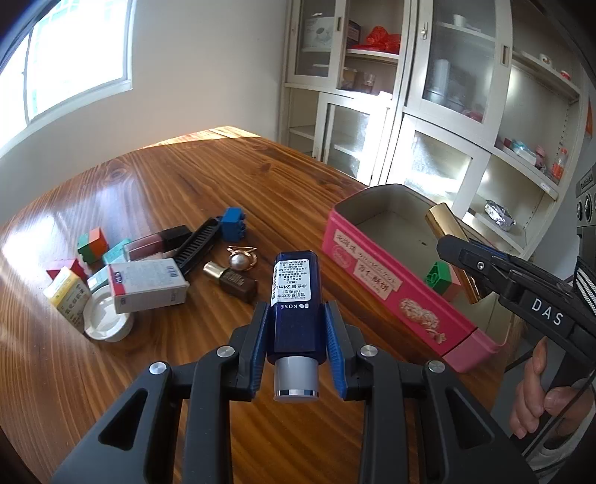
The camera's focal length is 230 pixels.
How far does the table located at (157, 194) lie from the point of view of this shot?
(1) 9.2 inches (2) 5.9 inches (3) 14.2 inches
3
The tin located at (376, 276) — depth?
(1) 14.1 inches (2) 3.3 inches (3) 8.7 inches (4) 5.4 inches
3
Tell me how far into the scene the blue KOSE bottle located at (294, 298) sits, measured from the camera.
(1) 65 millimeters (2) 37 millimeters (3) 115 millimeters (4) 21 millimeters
3
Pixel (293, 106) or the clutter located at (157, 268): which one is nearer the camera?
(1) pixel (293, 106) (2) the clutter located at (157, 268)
2
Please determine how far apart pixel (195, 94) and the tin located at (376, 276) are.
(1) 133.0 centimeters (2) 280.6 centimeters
1
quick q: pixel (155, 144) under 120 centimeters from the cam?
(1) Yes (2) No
1
